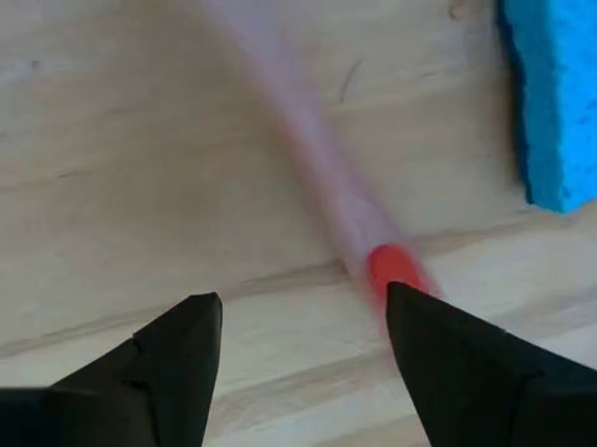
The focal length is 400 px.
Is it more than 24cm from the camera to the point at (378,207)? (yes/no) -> no
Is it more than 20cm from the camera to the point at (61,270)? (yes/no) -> no
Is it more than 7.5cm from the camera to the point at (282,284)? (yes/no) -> yes
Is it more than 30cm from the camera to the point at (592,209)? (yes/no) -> no
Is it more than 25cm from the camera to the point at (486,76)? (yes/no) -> no
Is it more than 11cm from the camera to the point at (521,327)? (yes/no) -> yes
